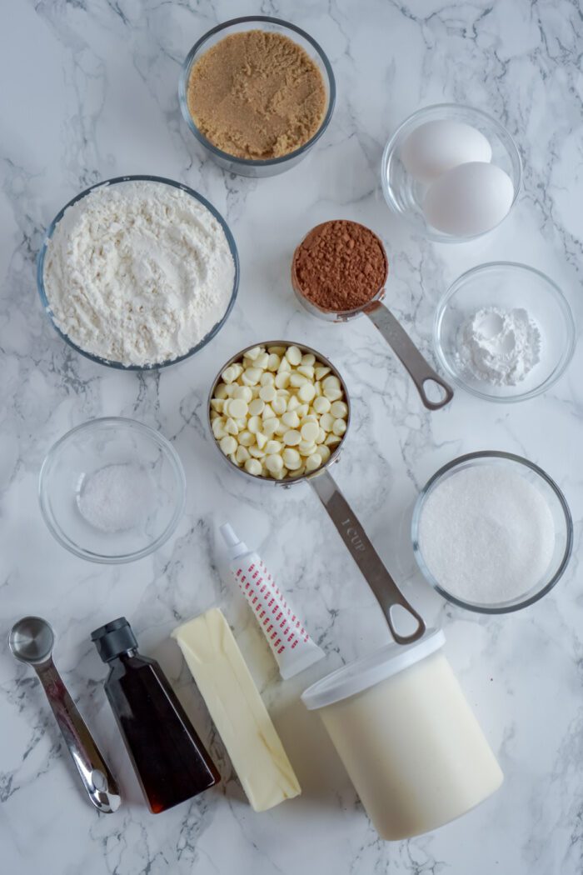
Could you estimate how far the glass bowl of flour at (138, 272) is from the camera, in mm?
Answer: roughly 729 mm
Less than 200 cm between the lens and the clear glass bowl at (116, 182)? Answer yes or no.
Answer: yes
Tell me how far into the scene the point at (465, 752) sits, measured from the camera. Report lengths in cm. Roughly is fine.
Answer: roughly 70 cm
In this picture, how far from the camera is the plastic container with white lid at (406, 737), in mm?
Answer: roughly 688 mm
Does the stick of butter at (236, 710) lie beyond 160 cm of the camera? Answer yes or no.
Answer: no
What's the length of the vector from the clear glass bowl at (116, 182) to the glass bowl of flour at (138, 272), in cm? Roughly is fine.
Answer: roughly 6 cm
